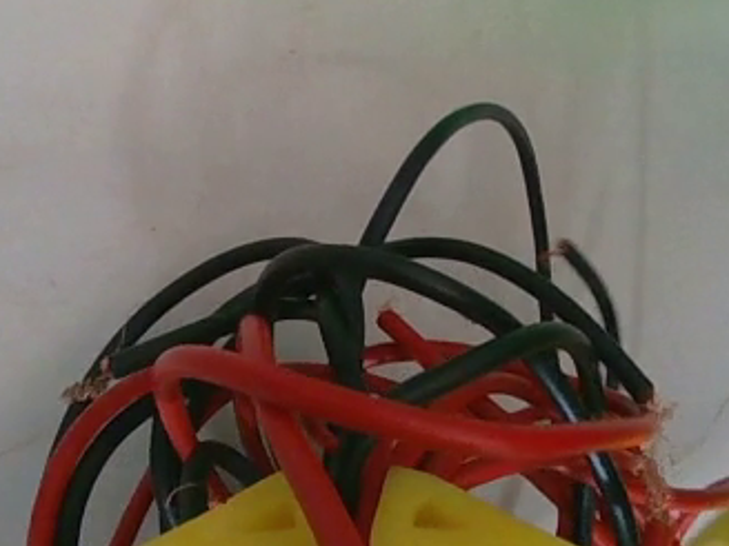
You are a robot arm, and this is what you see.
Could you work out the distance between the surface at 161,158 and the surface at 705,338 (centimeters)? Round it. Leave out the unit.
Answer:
16
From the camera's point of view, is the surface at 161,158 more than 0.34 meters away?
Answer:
No
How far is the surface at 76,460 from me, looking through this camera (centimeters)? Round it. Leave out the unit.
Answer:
12
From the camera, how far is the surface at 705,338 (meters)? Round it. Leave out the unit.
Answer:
0.24
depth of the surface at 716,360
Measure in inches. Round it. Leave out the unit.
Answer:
10
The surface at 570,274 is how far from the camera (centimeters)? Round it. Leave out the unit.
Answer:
22
